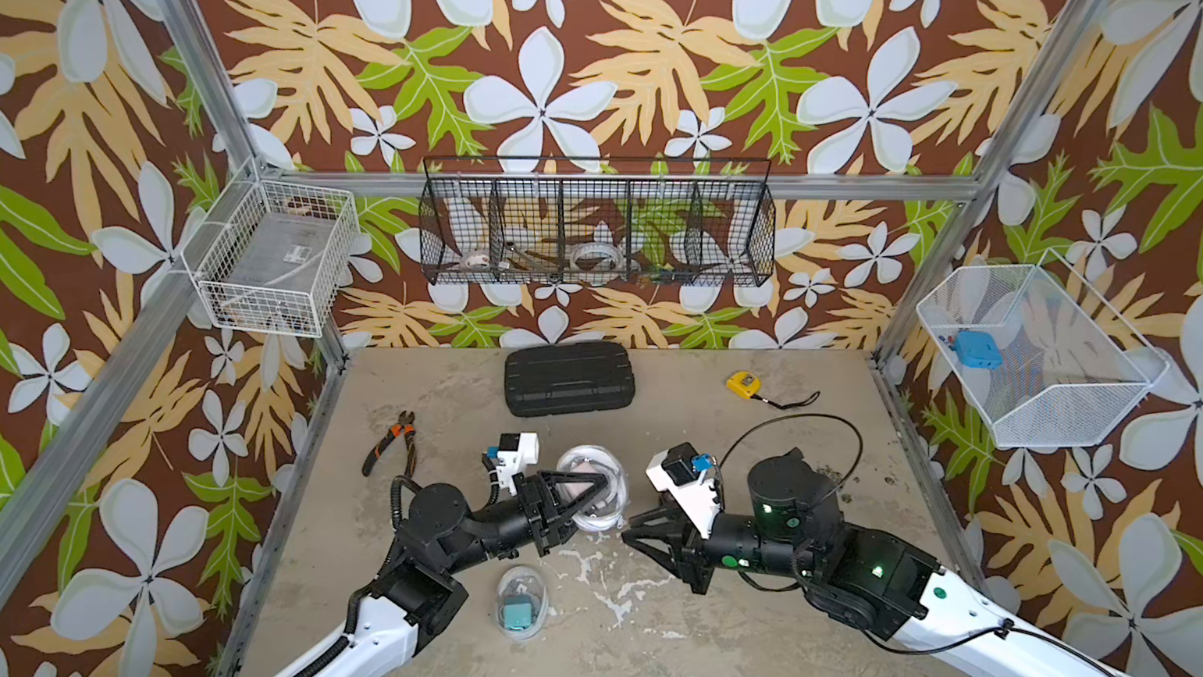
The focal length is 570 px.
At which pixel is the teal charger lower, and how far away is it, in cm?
(517, 617), 85.2 cm
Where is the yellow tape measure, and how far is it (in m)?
(745, 384), 1.160 m
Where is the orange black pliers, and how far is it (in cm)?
(406, 427), 109.6 cm
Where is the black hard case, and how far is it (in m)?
(542, 379), 1.117 m
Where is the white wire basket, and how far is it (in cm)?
(270, 257), 86.7 cm
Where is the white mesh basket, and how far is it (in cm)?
(1072, 371), 78.3 cm
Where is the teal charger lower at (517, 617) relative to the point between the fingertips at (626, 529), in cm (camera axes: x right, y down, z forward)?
-14.6, 17.3, 20.0
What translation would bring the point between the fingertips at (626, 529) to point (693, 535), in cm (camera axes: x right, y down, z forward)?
5.9, -1.2, -8.8
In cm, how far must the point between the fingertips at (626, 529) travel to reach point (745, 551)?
14.3
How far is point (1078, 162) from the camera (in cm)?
79.0
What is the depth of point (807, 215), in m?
1.02
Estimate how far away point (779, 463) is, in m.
0.53
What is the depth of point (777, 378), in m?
1.20
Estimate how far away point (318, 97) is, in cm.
86.5
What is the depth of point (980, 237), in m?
0.98
